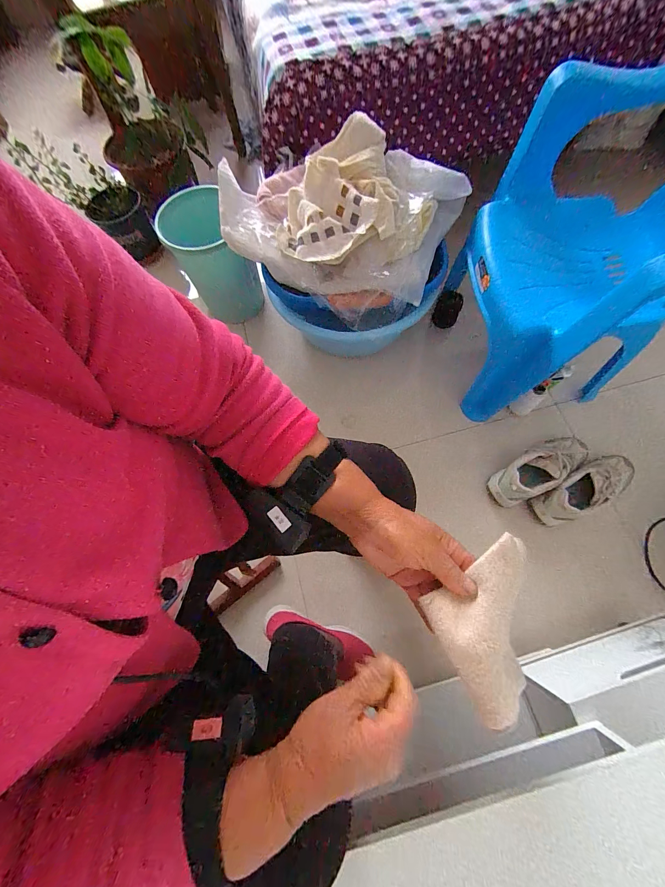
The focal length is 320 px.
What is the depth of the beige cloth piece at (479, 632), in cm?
27.2
